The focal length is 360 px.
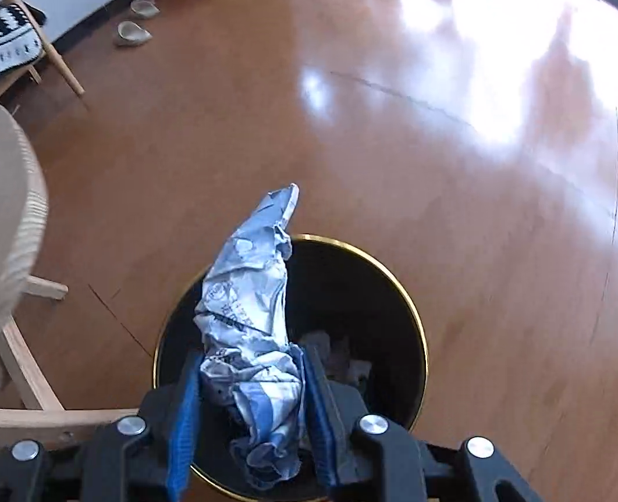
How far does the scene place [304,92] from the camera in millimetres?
848

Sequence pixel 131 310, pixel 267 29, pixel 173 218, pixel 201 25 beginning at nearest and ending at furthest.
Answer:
1. pixel 131 310
2. pixel 173 218
3. pixel 267 29
4. pixel 201 25

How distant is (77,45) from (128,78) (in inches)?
34.44

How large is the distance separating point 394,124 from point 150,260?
23.81 inches

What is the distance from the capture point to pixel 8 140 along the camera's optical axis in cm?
20.3

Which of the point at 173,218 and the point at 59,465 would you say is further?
the point at 173,218

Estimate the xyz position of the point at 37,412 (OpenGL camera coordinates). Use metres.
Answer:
(-0.293, -0.178, -0.277)

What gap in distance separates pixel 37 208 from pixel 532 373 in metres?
0.656

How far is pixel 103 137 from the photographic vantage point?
2.924 ft

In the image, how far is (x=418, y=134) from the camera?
738 mm

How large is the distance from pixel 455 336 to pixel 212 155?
2.053ft

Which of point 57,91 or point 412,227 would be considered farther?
point 57,91

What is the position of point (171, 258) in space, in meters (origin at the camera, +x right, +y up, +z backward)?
(-0.264, -0.013, -0.653)

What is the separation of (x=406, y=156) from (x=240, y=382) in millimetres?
694

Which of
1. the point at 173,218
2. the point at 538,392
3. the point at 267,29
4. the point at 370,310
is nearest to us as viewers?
the point at 370,310

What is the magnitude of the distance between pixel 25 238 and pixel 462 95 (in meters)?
0.941

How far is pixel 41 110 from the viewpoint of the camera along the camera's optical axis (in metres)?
1.103

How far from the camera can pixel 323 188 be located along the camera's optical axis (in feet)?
2.265

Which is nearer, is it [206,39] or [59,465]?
[59,465]

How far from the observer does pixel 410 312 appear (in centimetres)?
29.4

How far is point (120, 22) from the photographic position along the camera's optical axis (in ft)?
4.681

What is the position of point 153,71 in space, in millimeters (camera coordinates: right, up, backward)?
(-509, 636, -1037)

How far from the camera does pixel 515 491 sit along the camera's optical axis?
5.3 cm
